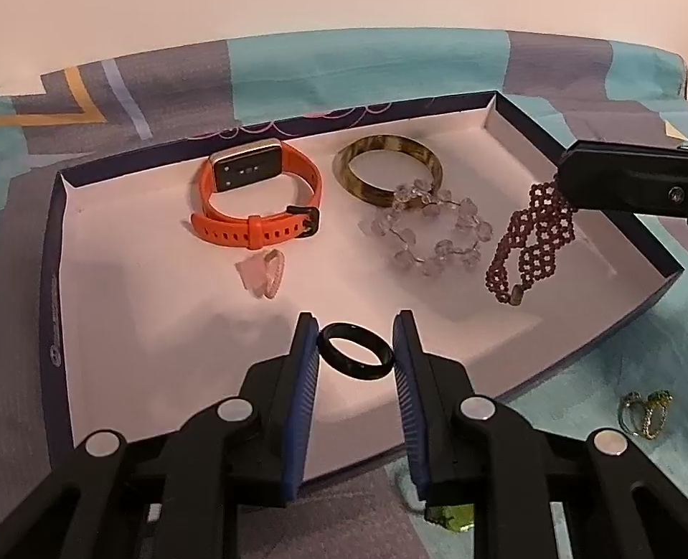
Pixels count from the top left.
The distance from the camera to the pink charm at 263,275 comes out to 8.0 in.
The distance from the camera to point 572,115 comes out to 12.6 in.
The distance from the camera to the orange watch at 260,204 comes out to 9.3 in.
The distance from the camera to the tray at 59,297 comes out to 6.6 in.
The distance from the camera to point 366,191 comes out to 9.5 in.
